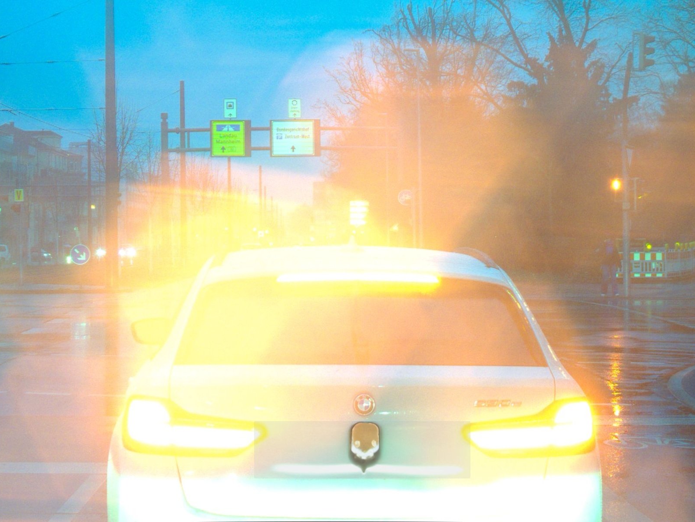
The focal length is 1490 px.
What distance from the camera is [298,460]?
484cm

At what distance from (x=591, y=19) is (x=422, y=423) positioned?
41.3ft

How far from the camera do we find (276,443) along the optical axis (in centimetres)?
486

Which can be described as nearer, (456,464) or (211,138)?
(456,464)

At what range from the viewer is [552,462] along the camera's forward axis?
16.1ft

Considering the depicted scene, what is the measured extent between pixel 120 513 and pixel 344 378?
848 millimetres

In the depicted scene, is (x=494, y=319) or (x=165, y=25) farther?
(x=165, y=25)

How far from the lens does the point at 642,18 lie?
54.9 feet

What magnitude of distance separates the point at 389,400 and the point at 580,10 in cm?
1249

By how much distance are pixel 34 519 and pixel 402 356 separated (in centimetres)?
132

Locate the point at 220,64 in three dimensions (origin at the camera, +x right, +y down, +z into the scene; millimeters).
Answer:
(-5854, -9030, 68779)

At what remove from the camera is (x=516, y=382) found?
493 cm

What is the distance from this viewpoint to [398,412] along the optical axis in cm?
487

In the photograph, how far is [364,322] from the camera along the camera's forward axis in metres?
4.92

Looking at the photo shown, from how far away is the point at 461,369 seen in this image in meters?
4.94

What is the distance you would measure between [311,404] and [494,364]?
2.02ft

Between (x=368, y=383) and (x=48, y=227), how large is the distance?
4059 cm

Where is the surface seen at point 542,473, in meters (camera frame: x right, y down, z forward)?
(0.64, 0.69, 4.90)

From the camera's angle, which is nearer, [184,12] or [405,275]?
[405,275]

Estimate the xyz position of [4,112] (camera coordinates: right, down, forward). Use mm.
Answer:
(-10201, -4376, 44036)

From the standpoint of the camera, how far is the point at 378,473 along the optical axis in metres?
4.84
